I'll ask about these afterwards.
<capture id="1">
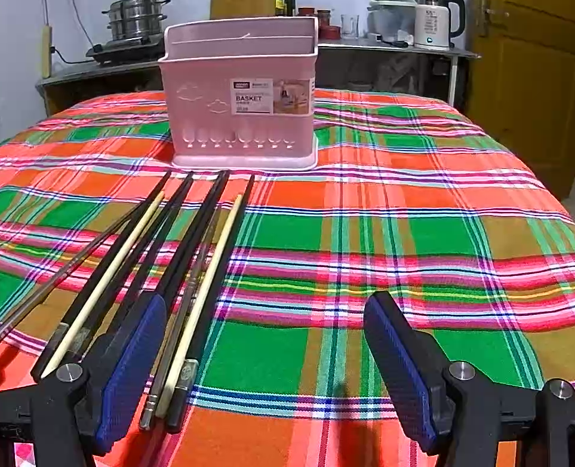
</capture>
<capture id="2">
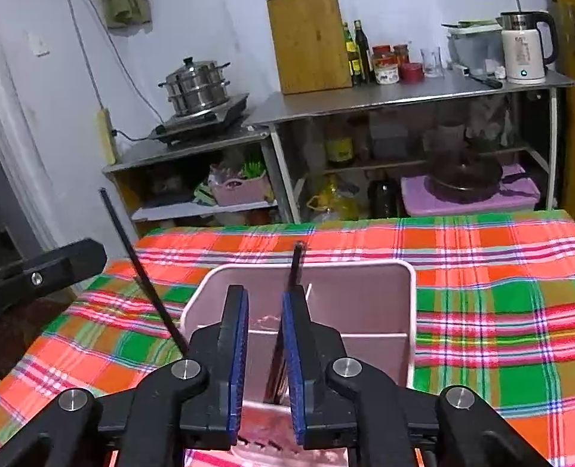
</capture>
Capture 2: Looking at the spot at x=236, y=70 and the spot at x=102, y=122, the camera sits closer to the spot at x=102, y=122.
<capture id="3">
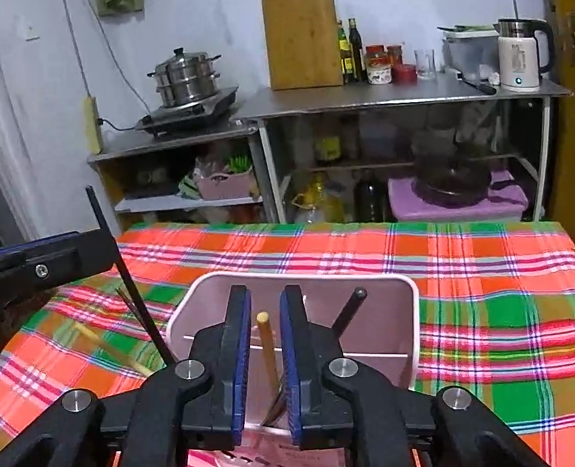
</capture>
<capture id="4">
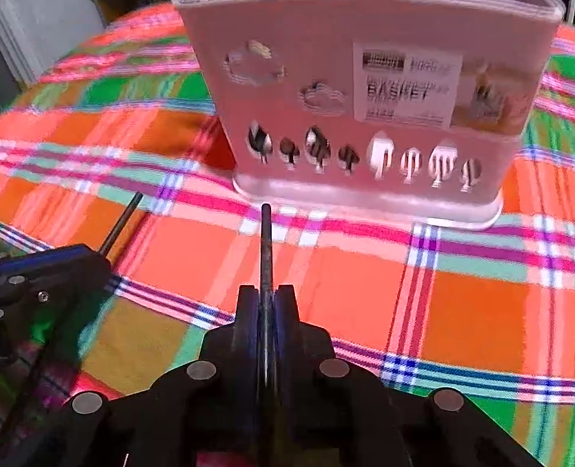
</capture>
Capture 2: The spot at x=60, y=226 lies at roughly 121.8 centimetres from the camera.
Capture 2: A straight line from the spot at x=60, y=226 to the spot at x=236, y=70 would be 103.2 centimetres long.
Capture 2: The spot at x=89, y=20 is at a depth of 123.4 centimetres.
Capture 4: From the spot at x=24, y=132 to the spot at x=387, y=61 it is 33.8 centimetres.
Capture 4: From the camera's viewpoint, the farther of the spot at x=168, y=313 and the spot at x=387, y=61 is the spot at x=168, y=313.
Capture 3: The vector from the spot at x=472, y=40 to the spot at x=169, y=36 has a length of 132.2 centimetres.
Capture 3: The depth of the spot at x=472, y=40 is 108.3 centimetres.
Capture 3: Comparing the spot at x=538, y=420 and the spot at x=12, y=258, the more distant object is the spot at x=538, y=420.
